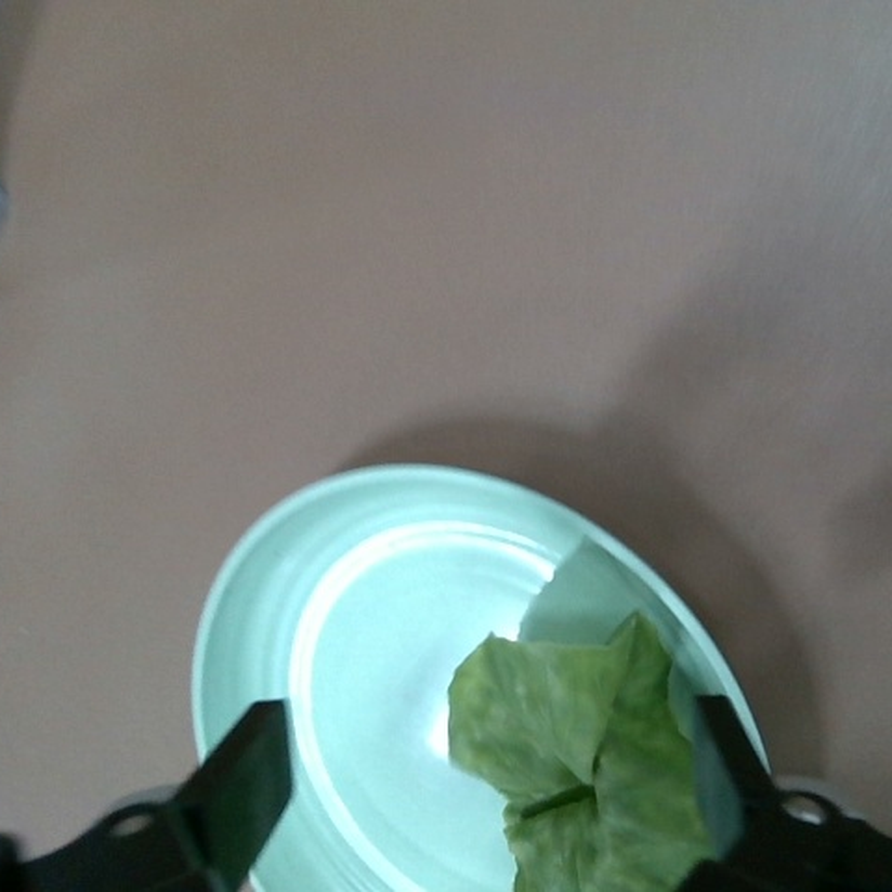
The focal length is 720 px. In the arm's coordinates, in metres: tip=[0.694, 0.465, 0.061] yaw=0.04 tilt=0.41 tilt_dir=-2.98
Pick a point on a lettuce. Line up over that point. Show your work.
Lettuce: at (584, 762)
Spot straight below the gripper: (520, 682)
Gap right in the picture: about 0.018 m
Gap up in the picture: about -0.014 m
Picture right, in the arm's axes = (cos(yaw), sin(yaw)) = (cos(0.04), sin(0.04)) = (0.999, 0.040)
Picture up, in the arm's axes = (-sin(yaw), cos(yaw)) = (-0.040, 0.999)
Move = gap right * picture right + gap up * picture up = 0.018 * (0.999, 0.040) + (-0.014) * (-0.040, 0.999) = (0.019, -0.013) m
Goal = tip + move = (0.694, 0.465) + (0.019, -0.013) = (0.713, 0.452) m
Length of the move = sqrt(0.019^2 + (-0.013)^2) = 0.023 m
Lined up to begin with (within 0.02 m)? 0.023 >= 0.02, so no
